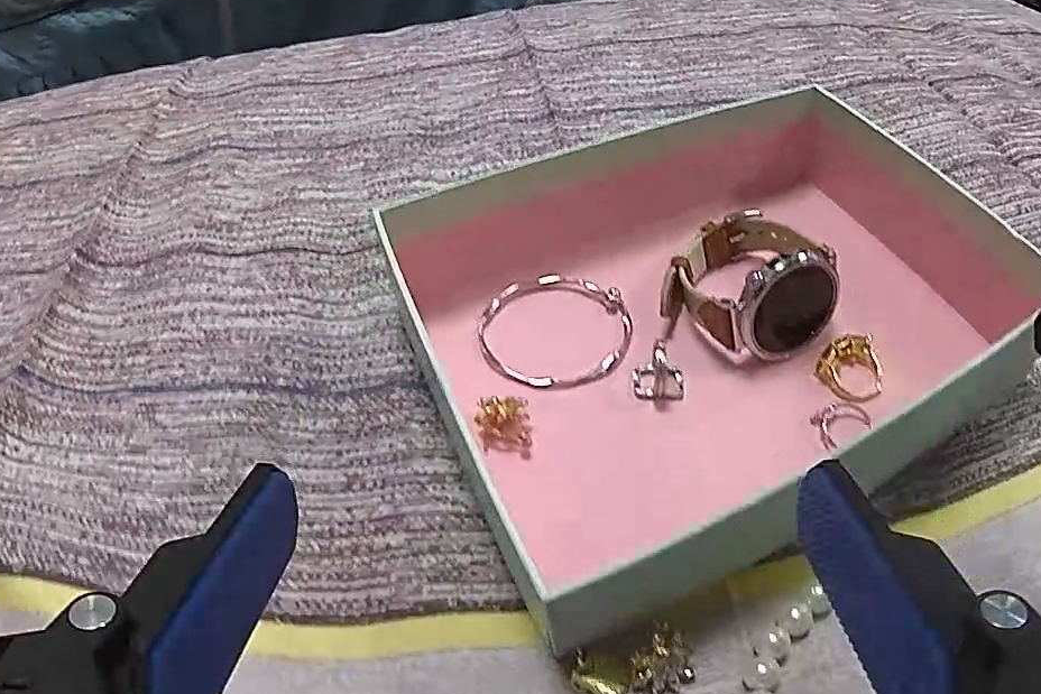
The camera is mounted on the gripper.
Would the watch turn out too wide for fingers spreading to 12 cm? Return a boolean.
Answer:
False
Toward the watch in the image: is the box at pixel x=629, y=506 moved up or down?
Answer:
Up
